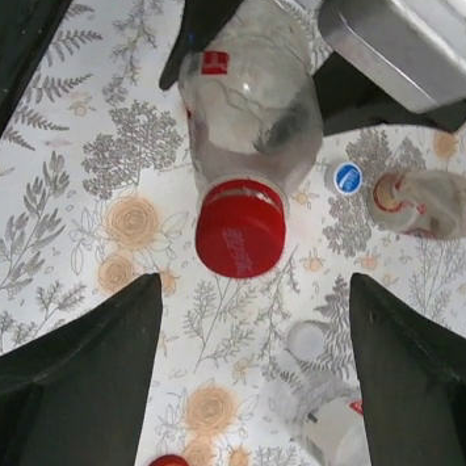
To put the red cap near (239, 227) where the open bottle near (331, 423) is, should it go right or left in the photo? Right.
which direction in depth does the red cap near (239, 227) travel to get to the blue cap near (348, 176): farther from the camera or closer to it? Farther.
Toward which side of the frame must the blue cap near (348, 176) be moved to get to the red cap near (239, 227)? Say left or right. Left.
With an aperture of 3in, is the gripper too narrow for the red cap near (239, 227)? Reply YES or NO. NO.
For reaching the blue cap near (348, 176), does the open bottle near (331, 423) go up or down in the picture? Up.
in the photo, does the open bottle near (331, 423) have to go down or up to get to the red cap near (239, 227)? Up.
